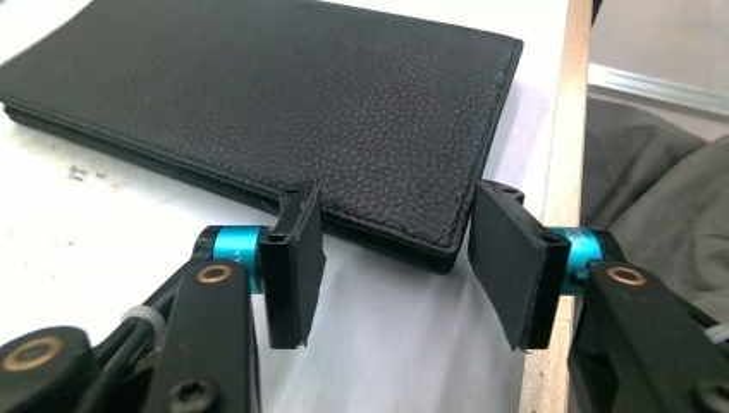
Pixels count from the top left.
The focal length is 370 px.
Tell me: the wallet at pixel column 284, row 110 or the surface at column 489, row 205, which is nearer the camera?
surface at column 489, row 205
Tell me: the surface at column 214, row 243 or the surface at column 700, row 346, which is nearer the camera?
surface at column 700, row 346
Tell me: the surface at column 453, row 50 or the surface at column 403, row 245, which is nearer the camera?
surface at column 403, row 245
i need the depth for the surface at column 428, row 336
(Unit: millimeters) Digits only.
102
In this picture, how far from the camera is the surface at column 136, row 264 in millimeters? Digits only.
118
